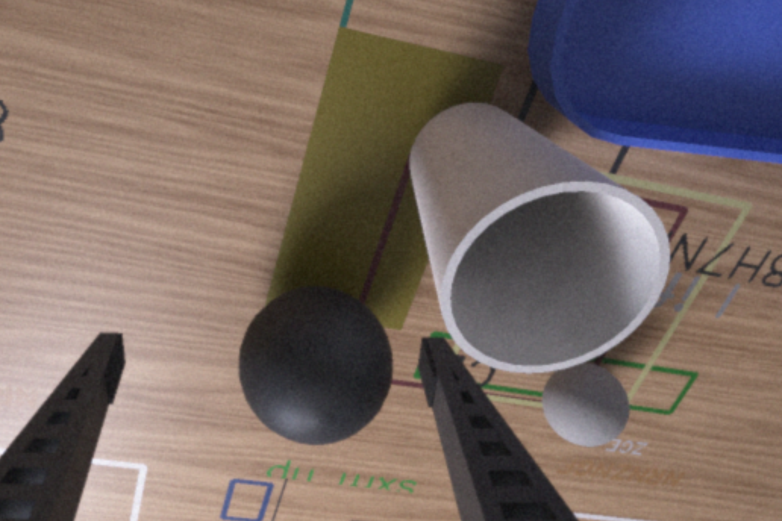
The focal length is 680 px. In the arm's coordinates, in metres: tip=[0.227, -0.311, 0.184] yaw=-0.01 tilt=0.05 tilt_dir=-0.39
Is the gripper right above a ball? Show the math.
Ball: pixel (315, 365)
Spot straight below the gripper: (263, 143)
Gap right in the picture ≈ 0.021 m
Gap up in the picture ≈ -0.068 m
Picture right, in the arm's axes = (cos(yaw), sin(yaw)) = (cos(-0.01), sin(-0.01)) = (1.000, -0.010)
Picture up, in the arm's axes = (-sin(yaw), cos(yaw)) = (0.010, 1.000)
Move = gap right × picture right + gap up × picture up = 0.021 × (1.000, -0.010) + (-0.068) × (0.010, 1.000) = (0.020, -0.068) m
Target = tip + move = (0.227, -0.311) + (0.020, -0.068) = (0.247, -0.379) m
Length of the move = √(0.020² + (-0.068)²) = 0.071 m
Lined up (within 0.02 m)? 0.071 ≥ 0.02, so no
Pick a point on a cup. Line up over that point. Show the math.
Cup: pixel (540, 252)
Spot straight below the gripper: (263, 143)
Gap right in the picture ≈ 0.105 m
Gap up in the picture ≈ -0.024 m
Picture right, in the arm's axes = (cos(yaw), sin(yaw)) = (cos(-0.01), sin(-0.01)) = (1.000, -0.010)
Picture up, in the arm's axes = (-sin(yaw), cos(yaw)) = (0.010, 1.000)
Move = gap right × picture right + gap up × picture up = 0.105 × (1.000, -0.010) + (-0.024) × (0.010, 1.000) = (0.105, -0.025) m
Target = tip + move = (0.227, -0.311) + (0.105, -0.025) = (0.332, -0.336) m
Length of the move = √(0.105² + (-0.025)²) = 0.108 m
Lined up before the move (within 0.02 m)? 0.108 ≥ 0.02, so no
